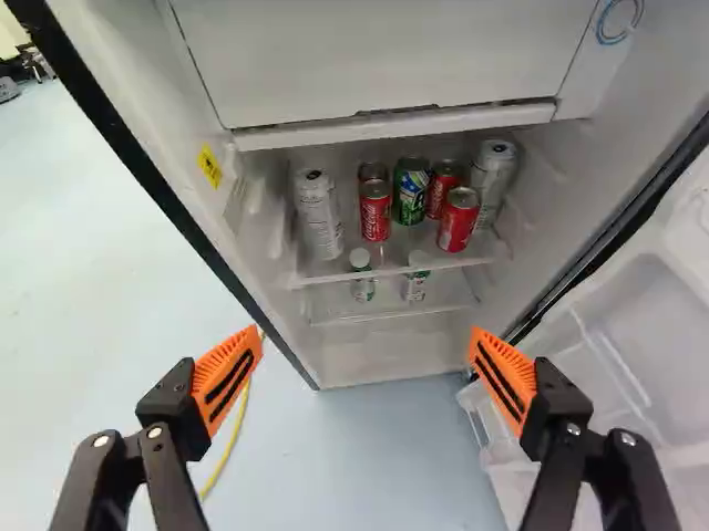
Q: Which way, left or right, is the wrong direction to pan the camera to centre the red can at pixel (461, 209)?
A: left
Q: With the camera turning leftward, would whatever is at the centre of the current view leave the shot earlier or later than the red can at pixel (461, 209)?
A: later
